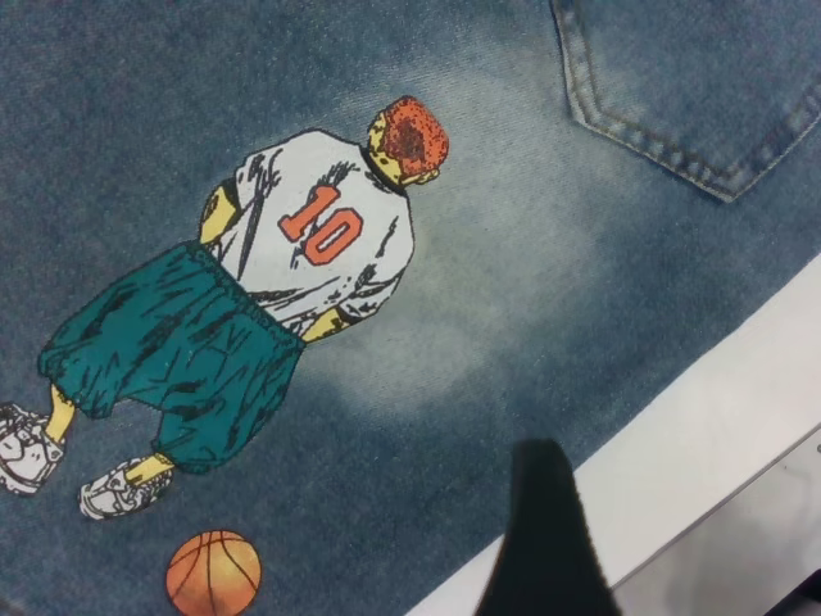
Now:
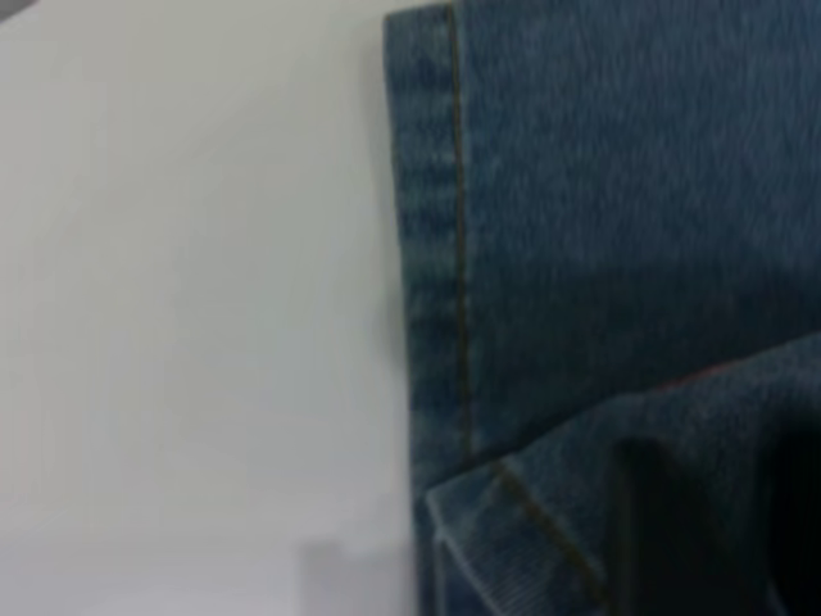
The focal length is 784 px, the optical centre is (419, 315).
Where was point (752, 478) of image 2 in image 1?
on the gripper
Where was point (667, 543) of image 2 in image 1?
on the gripper
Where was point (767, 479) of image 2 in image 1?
on the gripper
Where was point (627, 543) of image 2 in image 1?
on the gripper
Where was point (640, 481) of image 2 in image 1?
on the gripper
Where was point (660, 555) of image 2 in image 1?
on the gripper
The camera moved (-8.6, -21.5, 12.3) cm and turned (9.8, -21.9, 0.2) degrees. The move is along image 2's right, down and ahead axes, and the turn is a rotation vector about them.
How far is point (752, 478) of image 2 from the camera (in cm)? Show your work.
Same point in image 1: it moves with the camera, so can't triangulate
Estimated depth ≈ 11.8 cm
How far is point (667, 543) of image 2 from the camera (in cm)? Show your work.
Same point in image 1: it moves with the camera, so can't triangulate
Estimated depth ≈ 9.4 cm
